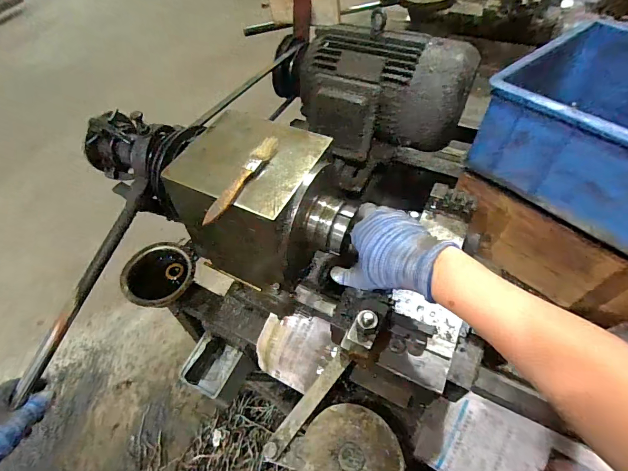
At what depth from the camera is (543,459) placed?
1.564ft

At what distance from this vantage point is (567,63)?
24.91 inches

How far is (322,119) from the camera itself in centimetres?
65.7

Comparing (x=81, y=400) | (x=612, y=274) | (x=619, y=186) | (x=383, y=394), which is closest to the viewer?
(x=383, y=394)

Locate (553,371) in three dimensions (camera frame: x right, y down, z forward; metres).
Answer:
(0.157, 0.090, 0.246)

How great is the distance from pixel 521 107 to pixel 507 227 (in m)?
0.207

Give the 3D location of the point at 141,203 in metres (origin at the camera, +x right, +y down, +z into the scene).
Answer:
(-0.264, -0.049, 0.518)

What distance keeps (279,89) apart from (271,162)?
1.251 ft

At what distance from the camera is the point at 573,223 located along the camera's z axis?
1.703 ft

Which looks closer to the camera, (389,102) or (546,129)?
(546,129)

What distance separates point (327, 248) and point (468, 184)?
0.306 meters

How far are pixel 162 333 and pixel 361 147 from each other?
1.205 meters

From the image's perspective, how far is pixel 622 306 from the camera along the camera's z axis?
54.9cm

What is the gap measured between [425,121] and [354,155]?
0.436ft

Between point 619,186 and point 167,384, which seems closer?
point 619,186

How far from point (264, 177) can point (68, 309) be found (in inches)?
11.69

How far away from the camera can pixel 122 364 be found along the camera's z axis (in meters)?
1.326

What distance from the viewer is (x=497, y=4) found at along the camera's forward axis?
1.014 meters

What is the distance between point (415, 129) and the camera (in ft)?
2.105

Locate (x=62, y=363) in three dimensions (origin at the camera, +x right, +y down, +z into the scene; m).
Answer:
(-0.968, 0.491, 1.280)

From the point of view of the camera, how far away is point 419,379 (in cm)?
38.1

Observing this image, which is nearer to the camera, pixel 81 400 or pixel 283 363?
pixel 283 363

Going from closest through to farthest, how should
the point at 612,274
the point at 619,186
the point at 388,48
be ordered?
1. the point at 619,186
2. the point at 612,274
3. the point at 388,48
